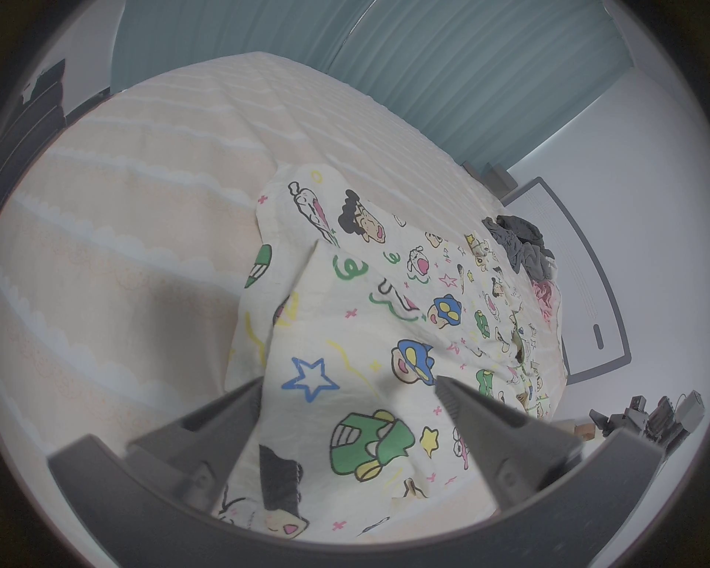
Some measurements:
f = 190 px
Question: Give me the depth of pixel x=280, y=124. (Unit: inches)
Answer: 8.4 in

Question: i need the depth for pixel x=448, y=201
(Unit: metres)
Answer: 0.443 m

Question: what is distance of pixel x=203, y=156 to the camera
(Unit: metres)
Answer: 0.132 m

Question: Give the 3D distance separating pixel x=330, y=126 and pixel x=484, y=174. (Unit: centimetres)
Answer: 189.1 cm

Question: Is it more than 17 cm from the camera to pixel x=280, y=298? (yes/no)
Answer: no

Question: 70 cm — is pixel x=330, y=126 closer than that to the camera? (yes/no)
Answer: yes

